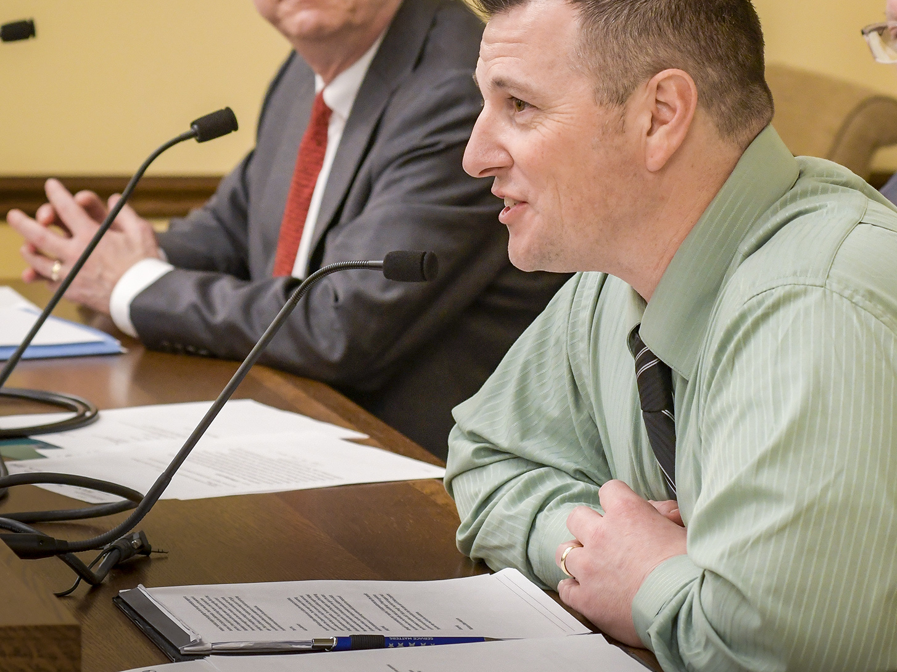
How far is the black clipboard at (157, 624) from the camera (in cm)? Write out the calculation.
Edge pixels: (123, 590), (193, 659)
True span across the line of sight: about 6.5 cm
Span in pixels = sqrt((193 - 123)^2 + (659 - 590)^2) = 98 px
Focal length: about 5010 px
Depth = focal length * true span / span in pixels = 5010 * 6.5 / 98 = 332.3 cm
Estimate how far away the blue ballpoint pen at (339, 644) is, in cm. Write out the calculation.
Edge pixels: (181, 649), (496, 639)
True span across the line of sight: about 20.9 cm
Span in pixels = sqrt((496 - 181)^2 + (649 - 639)^2) = 315 px
Depth = focal length * true span / span in pixels = 5010 * 20.9 / 315 = 332.4 cm
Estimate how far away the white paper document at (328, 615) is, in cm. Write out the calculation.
Edge pixels: (148, 621), (556, 604)
True span across the line of sight: about 27.5 cm
Span in pixels = sqrt((556 - 148)^2 + (621 - 604)^2) = 408 px
Depth = focal length * true span / span in pixels = 5010 * 27.5 / 408 = 337.7 cm
